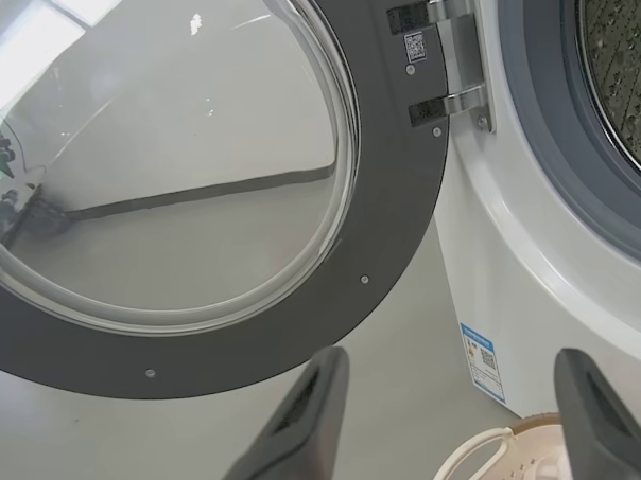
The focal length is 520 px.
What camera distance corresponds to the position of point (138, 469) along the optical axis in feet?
2.58

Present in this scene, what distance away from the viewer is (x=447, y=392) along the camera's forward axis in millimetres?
733

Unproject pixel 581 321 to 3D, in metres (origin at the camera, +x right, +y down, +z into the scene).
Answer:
(0.232, 0.073, 0.430)

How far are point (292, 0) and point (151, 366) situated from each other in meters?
0.33

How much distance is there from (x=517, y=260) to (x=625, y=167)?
129 mm

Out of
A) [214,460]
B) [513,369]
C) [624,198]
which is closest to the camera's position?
[624,198]

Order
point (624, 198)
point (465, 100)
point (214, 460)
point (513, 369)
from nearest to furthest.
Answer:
point (624, 198)
point (465, 100)
point (513, 369)
point (214, 460)

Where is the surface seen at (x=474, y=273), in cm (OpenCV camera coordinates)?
(17.3, 3.8, 56.9)

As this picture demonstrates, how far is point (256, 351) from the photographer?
19.97 inches

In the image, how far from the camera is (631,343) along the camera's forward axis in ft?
1.28

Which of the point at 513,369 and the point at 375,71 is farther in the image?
the point at 513,369

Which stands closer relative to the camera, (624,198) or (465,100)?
(624,198)

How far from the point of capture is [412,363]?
81.6 cm

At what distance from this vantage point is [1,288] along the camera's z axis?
0.45 m

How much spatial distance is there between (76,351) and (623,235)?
456 millimetres

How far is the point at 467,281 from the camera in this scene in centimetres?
59.3

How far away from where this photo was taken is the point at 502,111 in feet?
1.47

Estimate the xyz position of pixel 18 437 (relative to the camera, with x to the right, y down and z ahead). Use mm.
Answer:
(-494, 331, 952)

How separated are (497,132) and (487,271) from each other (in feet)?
0.51

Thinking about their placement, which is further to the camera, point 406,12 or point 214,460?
point 214,460

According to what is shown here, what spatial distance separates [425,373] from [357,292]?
347 millimetres

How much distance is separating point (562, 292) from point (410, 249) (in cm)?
15.0

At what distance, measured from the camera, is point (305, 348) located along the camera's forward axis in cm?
51.6
